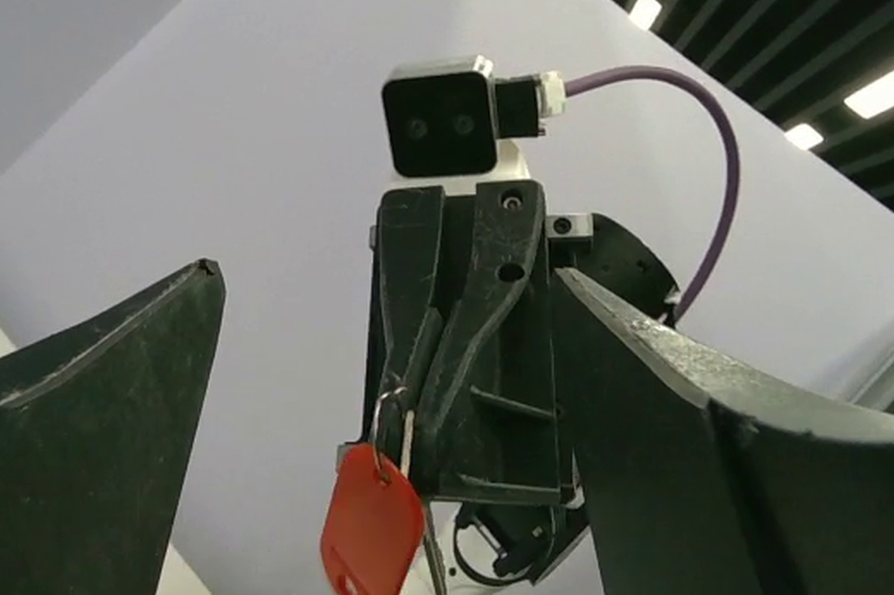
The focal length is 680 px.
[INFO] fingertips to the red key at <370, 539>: 5.2 cm
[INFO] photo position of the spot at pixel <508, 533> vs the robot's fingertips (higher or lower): lower
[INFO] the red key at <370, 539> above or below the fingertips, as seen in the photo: below
